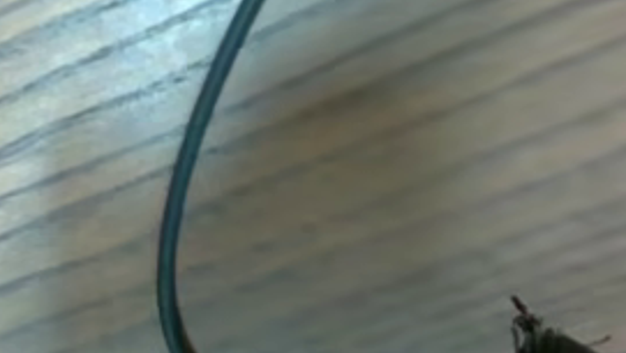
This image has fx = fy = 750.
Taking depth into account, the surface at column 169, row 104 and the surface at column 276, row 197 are 31mm apart.
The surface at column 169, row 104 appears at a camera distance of 161mm.
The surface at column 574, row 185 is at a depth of 168mm.
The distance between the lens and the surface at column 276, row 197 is 166mm.
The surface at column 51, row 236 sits 164mm from the camera.
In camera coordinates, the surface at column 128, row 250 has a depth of 166mm.
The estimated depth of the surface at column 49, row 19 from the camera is 157mm.
